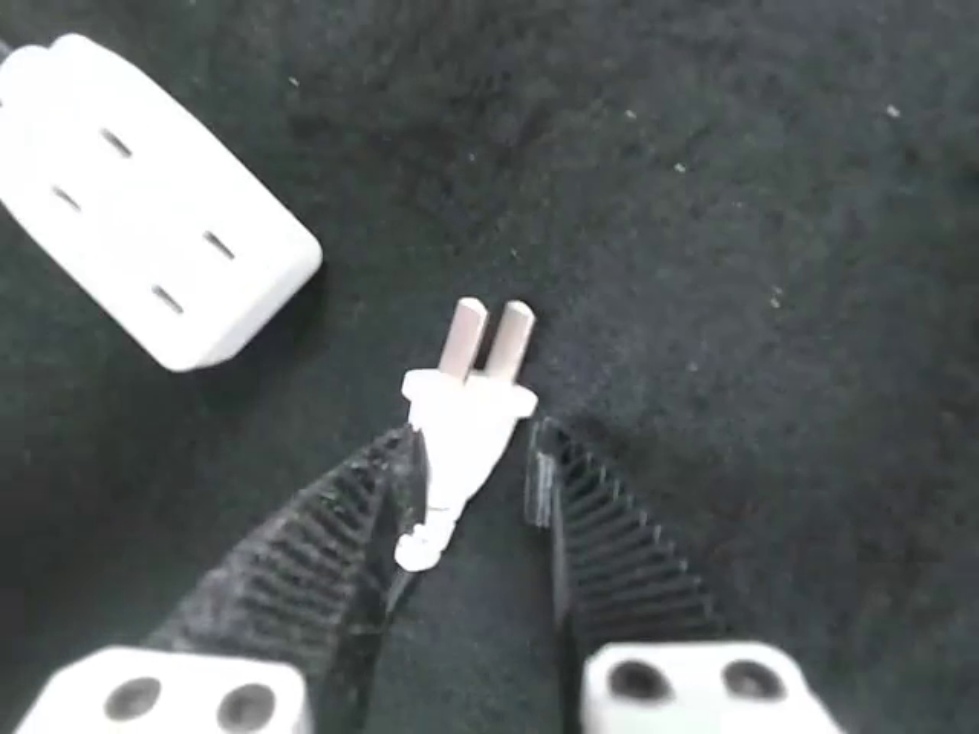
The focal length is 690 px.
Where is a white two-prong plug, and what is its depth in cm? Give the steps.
Location: (467, 412)
Edges: (410, 402), (499, 459)
Apparent size = sqrt((499 - 410)^2 + (459 - 402)^2) = 106 px
Real size ≈ 2.0 cm
Distance from the camera = focal length * real size / apparent size = 690 * 2.0 / 106 = 13.0 cm
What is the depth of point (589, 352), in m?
0.129
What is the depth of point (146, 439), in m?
0.134
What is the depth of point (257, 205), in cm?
11.3
